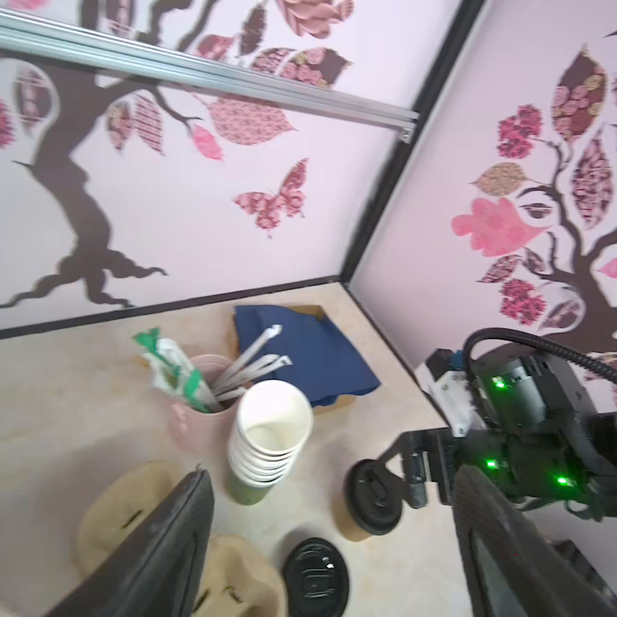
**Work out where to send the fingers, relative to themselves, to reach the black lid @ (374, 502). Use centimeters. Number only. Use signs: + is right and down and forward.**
[+6.2, +35.7, +23.7]

